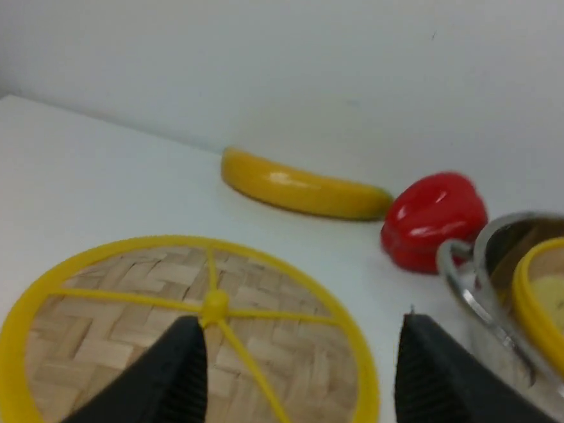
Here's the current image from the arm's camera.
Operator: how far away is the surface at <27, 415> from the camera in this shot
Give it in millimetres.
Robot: approx. 267 millimetres
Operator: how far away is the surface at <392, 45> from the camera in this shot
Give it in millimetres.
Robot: approx. 495 millimetres
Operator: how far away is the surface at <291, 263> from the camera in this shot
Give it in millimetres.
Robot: approx. 448 millimetres
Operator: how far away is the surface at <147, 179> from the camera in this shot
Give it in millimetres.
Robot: approx. 490 millimetres
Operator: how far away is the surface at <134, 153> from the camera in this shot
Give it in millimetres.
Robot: approx. 521 millimetres
